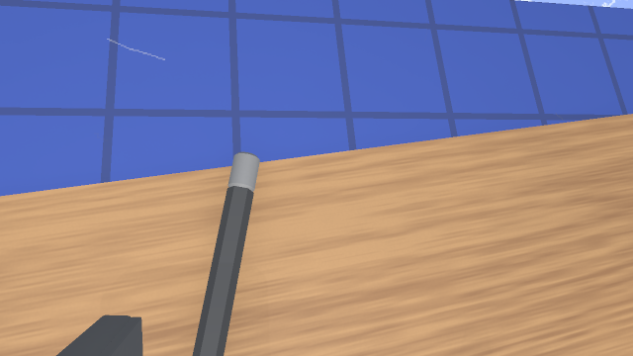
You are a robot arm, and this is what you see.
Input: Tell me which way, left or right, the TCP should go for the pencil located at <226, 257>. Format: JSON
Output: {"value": "left"}
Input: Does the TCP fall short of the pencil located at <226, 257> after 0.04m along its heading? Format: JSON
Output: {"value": true}
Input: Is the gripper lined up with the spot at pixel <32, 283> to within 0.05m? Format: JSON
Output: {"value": false}
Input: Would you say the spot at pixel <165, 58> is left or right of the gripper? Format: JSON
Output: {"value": "left"}
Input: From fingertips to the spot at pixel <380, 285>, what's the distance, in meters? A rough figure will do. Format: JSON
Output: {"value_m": 0.07}
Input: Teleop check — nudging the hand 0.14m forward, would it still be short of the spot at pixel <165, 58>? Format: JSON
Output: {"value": false}
